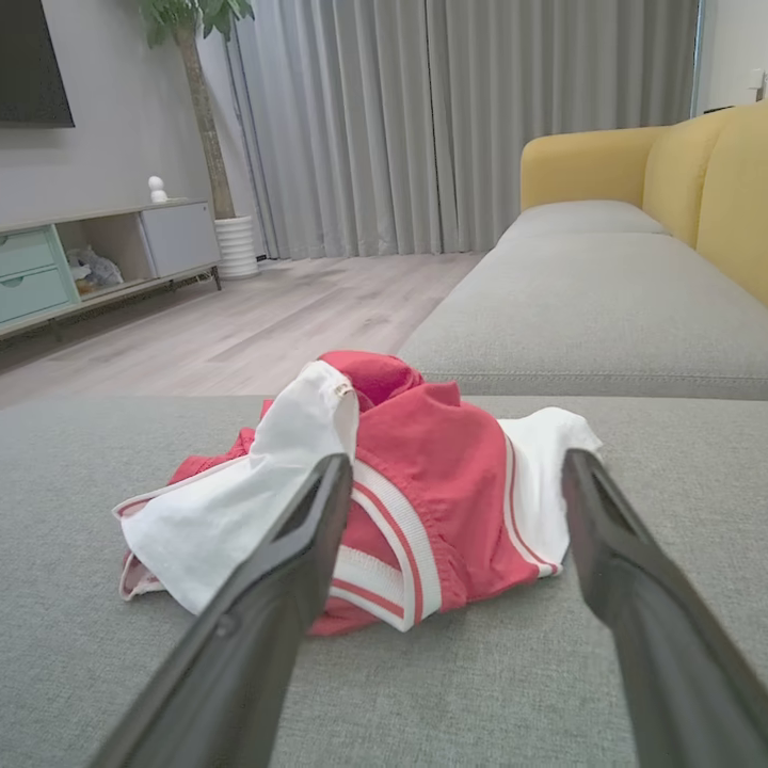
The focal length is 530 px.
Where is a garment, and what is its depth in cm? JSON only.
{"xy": [456, 526], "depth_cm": 23.1}
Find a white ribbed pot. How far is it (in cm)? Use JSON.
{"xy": [238, 268], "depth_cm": 322.5}
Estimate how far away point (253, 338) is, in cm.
206.8
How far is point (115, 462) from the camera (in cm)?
39.5
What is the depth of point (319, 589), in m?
0.085
